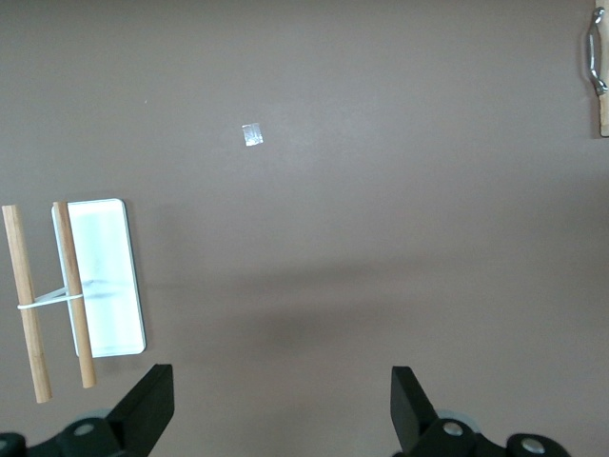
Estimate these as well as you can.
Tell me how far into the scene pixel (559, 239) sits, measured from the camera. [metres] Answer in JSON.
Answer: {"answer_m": 0.558}
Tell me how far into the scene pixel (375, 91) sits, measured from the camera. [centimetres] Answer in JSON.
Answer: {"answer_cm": 53.5}
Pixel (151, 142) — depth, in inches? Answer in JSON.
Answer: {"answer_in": 21.4}
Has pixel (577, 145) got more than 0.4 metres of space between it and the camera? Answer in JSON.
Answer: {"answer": true}
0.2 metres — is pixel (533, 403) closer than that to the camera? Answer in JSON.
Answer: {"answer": false}
